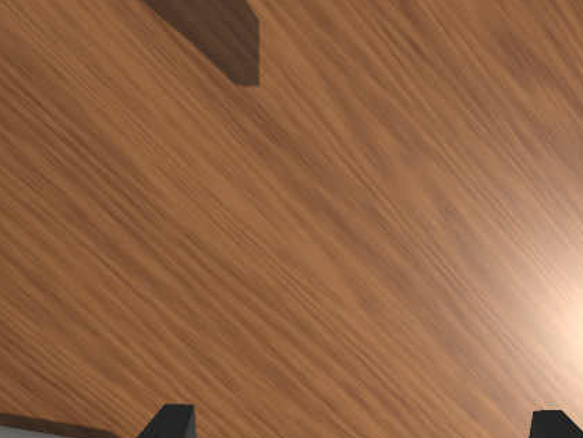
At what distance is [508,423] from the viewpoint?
0.20 meters

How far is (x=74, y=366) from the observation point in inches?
7.74

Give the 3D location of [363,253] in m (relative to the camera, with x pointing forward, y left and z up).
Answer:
(0.179, -0.021, -0.010)

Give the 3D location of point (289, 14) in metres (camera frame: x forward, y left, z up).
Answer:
(0.156, 0.000, 0.050)

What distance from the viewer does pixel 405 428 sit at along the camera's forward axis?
0.662 ft

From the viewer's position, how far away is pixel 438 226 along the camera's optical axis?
0.575 ft

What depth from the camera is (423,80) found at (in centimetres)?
16.1

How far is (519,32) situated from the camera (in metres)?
0.15

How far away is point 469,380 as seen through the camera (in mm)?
194

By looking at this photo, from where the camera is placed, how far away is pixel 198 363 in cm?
19.5

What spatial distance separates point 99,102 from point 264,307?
0.238 ft

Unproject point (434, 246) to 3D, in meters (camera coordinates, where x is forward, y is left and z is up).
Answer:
(0.178, -0.041, -0.008)

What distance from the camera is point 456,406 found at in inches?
7.79
